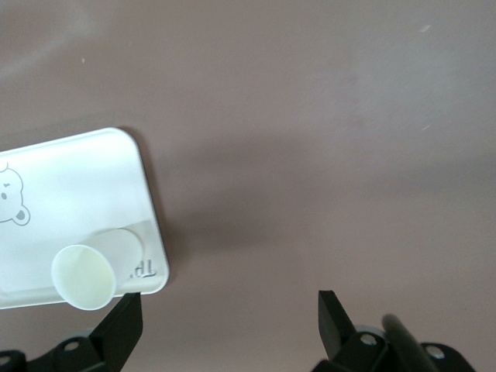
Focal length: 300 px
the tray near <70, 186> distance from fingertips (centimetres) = 33.0
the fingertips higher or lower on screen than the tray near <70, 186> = lower
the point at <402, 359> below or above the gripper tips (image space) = below
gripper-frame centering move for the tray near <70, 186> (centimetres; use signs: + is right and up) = -22.5, 3.4
